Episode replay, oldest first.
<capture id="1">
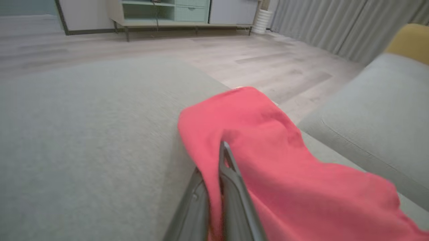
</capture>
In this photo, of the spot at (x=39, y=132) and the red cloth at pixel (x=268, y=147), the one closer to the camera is the red cloth at pixel (x=268, y=147).
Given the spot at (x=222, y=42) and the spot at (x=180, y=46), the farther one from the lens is the spot at (x=222, y=42).
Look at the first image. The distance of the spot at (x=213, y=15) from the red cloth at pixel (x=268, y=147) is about 8 ft.
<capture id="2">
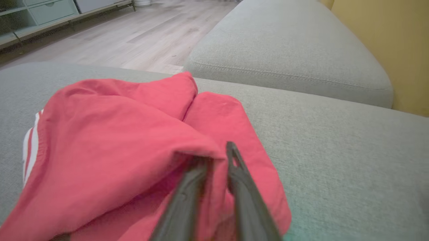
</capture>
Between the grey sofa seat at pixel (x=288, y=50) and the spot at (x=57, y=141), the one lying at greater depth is the grey sofa seat at pixel (x=288, y=50).
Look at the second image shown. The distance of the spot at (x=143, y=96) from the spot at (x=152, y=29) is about 6 ft.
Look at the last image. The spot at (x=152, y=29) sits 6 ft from the camera.
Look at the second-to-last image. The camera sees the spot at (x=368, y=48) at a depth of 8 ft.
